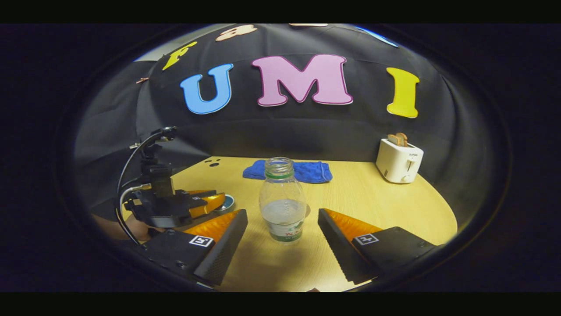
* **the spot at pixel (179,176) distance from viewpoint:** 24.2 in
* **the spot at pixel (172,111) distance from viewpoint:** 25.2 in
* **the spot at pixel (374,172) distance from viewpoint:** 20.8 in
